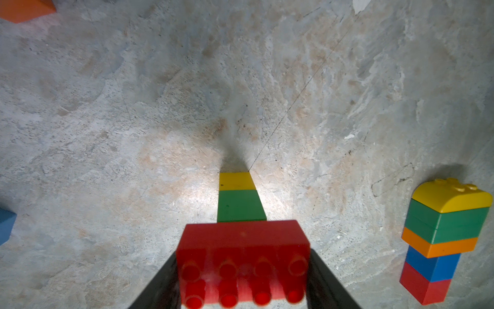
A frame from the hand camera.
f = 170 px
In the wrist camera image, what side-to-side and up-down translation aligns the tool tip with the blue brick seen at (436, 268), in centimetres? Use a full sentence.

The in-plane displacement between the gripper axis and the blue brick seen at (436, 268) amounts to 23.7 centimeters to the right and 12.1 centimeters down.

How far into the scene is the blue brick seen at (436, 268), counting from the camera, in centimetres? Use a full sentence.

The blue brick seen at (436, 268) has a depth from the camera of 21.2 centimeters.

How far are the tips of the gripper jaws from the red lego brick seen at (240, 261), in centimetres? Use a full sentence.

The separation between the fingertips and the red lego brick seen at (240, 261) measures 1.4 centimeters.

